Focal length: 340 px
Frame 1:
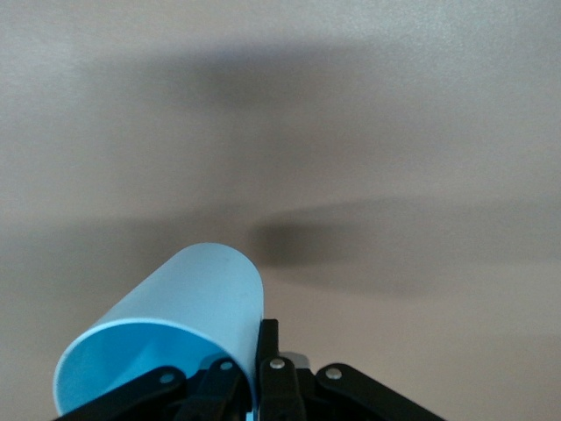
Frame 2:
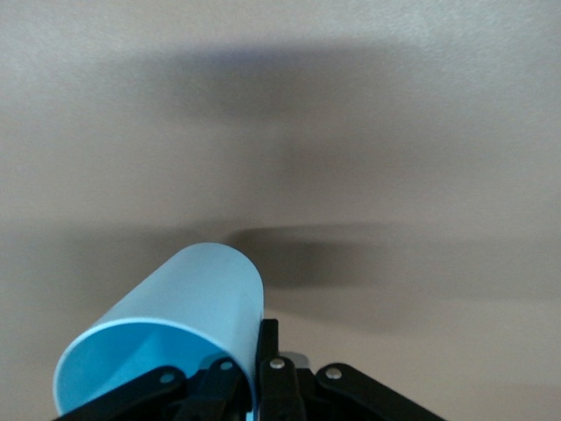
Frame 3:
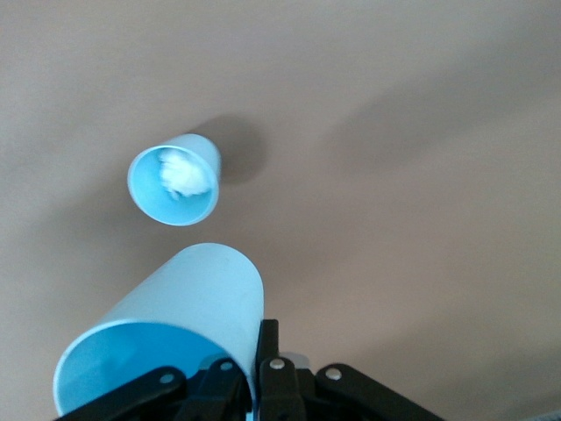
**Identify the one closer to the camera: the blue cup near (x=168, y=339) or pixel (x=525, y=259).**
the blue cup near (x=168, y=339)

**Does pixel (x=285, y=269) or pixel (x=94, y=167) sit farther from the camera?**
pixel (x=285, y=269)

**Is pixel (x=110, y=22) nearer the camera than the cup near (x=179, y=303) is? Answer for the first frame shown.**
nope

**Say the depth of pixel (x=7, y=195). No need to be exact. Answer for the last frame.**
377 mm

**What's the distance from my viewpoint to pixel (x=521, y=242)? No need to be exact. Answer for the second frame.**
177 mm

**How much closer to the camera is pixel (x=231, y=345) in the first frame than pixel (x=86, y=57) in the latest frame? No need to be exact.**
194 mm

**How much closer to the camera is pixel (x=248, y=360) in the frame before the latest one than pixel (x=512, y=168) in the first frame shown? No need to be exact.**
71 mm

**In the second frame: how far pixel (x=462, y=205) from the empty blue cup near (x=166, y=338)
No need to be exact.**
170 mm

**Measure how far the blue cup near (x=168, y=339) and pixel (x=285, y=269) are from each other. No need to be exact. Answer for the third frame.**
255 mm

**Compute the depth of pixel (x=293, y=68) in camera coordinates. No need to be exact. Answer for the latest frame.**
321 mm

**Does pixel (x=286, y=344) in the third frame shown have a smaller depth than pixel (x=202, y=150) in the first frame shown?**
nope

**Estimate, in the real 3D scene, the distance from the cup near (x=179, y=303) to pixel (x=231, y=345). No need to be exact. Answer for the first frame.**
25 mm

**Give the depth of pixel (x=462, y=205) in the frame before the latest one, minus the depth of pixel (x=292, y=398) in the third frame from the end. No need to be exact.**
83 mm

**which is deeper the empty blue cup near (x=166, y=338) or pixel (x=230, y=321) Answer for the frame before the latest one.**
the empty blue cup near (x=166, y=338)

